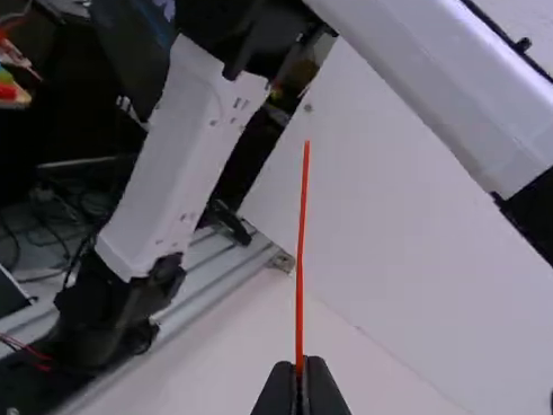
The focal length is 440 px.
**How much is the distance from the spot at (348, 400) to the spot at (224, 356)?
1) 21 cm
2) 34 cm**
1)

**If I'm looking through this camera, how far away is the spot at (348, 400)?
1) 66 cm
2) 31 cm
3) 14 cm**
1)

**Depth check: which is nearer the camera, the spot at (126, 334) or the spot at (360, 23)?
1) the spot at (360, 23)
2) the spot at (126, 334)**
1)

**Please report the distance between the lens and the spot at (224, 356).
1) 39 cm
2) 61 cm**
2)

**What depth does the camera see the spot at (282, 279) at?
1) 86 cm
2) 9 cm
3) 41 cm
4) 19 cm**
1)

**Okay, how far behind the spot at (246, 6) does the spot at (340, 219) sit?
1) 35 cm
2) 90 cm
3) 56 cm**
3)

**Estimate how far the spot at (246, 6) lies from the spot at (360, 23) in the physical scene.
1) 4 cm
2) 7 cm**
2)

